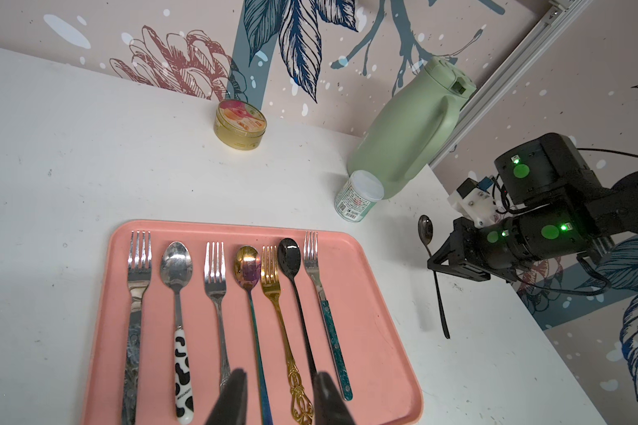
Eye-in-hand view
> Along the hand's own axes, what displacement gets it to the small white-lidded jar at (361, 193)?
right: 5.4 inches, down: 3.5 inches, forward: 15.7 inches
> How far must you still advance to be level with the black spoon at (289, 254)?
11.0 inches
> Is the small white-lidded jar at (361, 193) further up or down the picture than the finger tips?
up
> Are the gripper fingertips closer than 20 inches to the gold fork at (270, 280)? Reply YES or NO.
YES
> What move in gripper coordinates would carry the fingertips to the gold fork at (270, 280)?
left: 0.7 inches, down: 6.0 inches, forward: 9.8 inches
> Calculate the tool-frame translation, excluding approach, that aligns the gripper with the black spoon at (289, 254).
right: 0.4 inches, down: 5.2 inches
